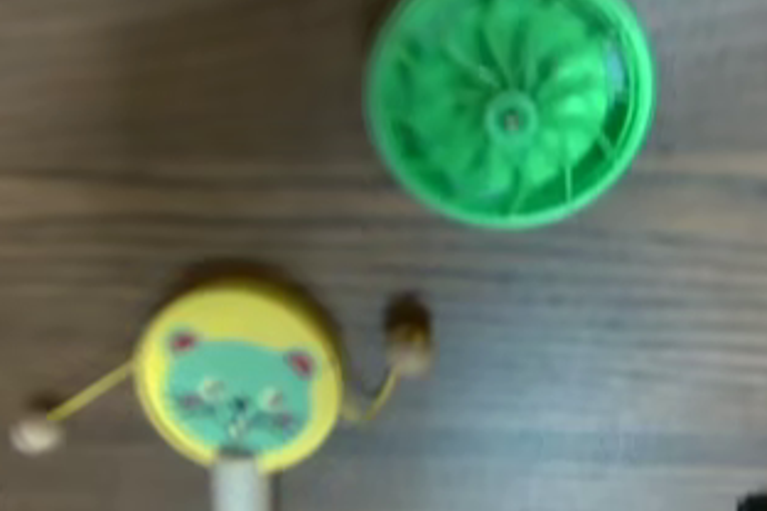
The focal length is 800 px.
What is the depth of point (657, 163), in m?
0.168
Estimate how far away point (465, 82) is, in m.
0.143
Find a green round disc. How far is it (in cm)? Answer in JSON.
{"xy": [512, 89], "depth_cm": 14.1}
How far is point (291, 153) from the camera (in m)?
0.177
